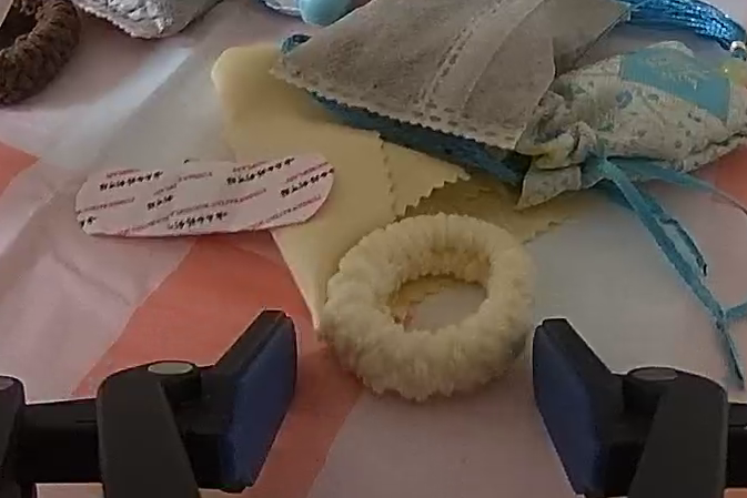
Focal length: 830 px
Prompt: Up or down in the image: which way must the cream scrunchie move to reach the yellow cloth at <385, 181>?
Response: Up.

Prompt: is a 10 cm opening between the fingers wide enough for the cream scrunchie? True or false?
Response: True.

